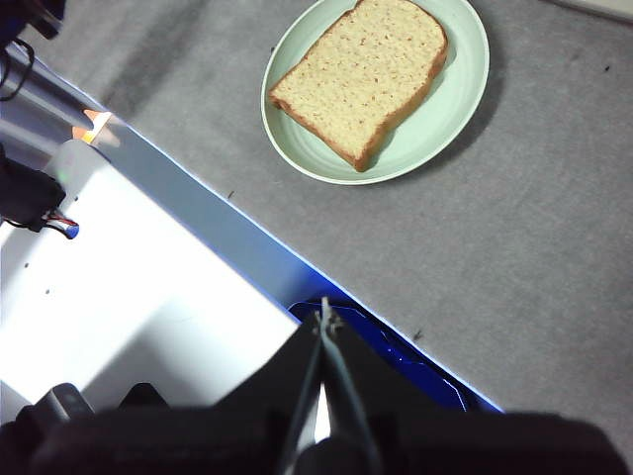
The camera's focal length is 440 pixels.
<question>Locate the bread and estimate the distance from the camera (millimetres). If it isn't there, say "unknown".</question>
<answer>(366,75), 383 mm</answer>
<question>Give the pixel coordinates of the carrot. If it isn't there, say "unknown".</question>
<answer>unknown</answer>
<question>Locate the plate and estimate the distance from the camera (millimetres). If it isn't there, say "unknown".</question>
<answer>(455,109), 368 mm</answer>
